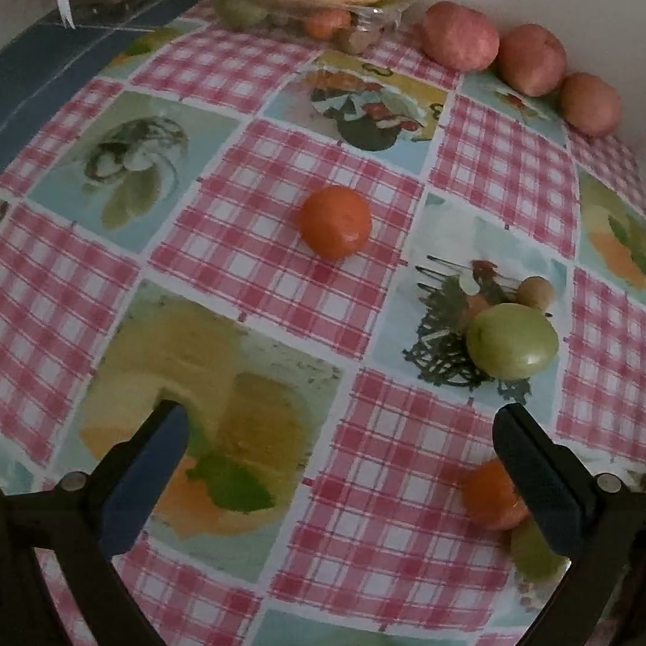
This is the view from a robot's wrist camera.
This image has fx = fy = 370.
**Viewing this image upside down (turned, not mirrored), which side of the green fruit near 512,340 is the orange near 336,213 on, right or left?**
right

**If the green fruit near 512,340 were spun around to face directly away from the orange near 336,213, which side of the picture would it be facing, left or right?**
right

